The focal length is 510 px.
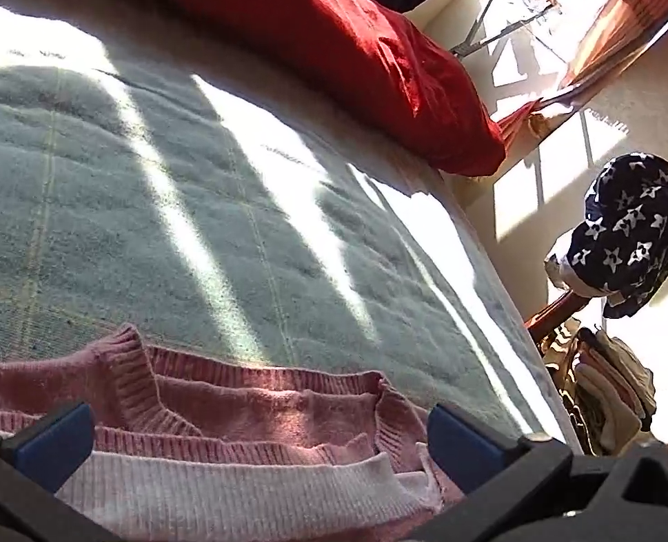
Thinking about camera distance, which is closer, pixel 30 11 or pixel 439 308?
pixel 30 11

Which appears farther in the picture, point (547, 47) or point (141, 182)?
point (547, 47)

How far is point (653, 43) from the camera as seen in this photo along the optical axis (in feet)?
5.275

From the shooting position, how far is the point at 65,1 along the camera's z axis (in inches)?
15.94

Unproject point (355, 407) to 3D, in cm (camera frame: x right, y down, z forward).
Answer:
(1.4, 8.4, 31.3)

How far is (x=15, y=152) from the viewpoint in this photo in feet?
0.823

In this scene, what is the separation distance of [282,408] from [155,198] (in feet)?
0.527

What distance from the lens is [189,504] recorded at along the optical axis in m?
0.177

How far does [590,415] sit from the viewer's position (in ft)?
3.633

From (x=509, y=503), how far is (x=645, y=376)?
1.439 metres

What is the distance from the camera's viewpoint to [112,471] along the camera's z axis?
165 mm

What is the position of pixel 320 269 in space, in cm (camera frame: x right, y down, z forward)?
(-1.1, -0.1, 40.3)

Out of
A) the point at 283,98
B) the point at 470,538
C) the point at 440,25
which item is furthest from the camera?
the point at 440,25

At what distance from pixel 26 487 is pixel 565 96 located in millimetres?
2179

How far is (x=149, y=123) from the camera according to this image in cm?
37.1

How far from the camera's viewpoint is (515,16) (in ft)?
7.147

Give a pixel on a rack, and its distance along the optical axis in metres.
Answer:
(510, 31), 2.148 metres

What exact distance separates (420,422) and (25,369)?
265mm
